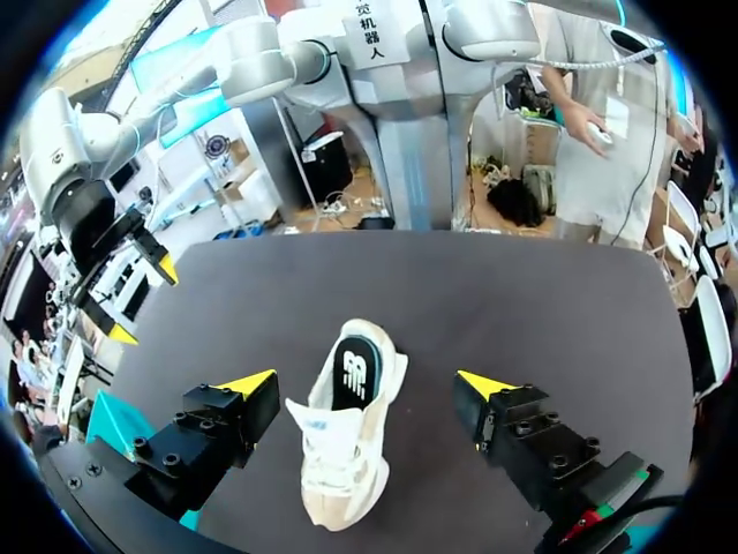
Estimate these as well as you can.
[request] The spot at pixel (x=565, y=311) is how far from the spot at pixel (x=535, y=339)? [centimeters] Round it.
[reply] 10 cm
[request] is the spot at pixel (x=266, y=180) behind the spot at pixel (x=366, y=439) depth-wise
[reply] yes
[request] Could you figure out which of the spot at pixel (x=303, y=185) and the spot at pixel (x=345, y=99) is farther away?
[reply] the spot at pixel (x=303, y=185)
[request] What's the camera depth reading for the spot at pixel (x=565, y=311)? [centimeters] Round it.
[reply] 33 cm
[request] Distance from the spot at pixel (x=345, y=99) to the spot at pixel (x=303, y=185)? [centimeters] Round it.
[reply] 175 cm
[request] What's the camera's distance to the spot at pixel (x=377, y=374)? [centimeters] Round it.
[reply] 28 cm
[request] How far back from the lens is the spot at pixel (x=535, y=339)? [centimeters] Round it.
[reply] 32 cm
